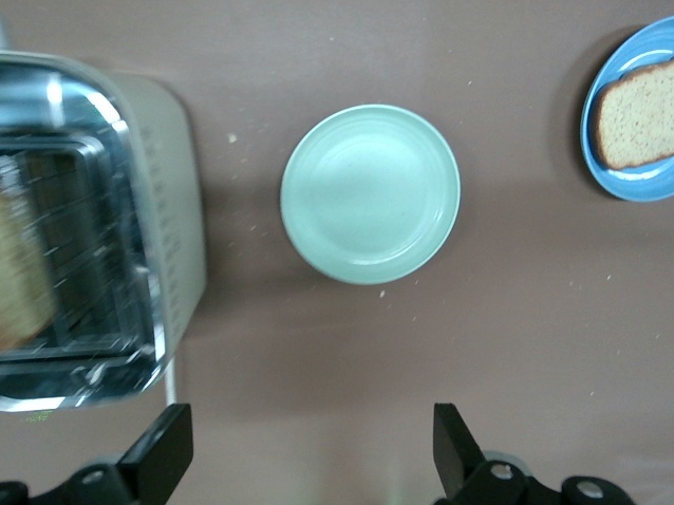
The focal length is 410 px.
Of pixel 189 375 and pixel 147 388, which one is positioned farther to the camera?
pixel 189 375

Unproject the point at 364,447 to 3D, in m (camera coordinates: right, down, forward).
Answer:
(0.041, 0.284, 0.590)

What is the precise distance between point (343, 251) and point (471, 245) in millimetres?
162

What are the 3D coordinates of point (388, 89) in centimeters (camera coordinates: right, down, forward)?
(5.5, -17.4, 43.7)

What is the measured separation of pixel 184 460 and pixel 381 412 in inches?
18.59

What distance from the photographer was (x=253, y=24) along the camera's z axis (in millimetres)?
403

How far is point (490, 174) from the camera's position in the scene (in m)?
0.48

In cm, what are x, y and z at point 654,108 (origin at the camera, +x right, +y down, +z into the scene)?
(35.7, -16.2, 45.6)

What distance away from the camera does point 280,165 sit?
0.45 metres

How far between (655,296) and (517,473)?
0.61 meters

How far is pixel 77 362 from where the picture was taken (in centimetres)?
30.2

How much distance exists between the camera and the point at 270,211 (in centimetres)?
46.5

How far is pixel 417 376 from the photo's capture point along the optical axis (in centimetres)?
56.0

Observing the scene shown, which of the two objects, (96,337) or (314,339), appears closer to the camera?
(96,337)

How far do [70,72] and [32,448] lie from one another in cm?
52.1

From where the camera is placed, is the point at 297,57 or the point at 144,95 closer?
the point at 144,95

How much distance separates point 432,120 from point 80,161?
342 millimetres

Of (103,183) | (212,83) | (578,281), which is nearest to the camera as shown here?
(103,183)

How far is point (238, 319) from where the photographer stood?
1.647ft

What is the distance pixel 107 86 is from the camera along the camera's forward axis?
0.838ft

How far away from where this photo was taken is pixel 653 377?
61.2cm

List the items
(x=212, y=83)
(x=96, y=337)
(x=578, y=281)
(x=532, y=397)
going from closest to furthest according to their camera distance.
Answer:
(x=96, y=337), (x=212, y=83), (x=578, y=281), (x=532, y=397)

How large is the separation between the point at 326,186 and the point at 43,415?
462 millimetres
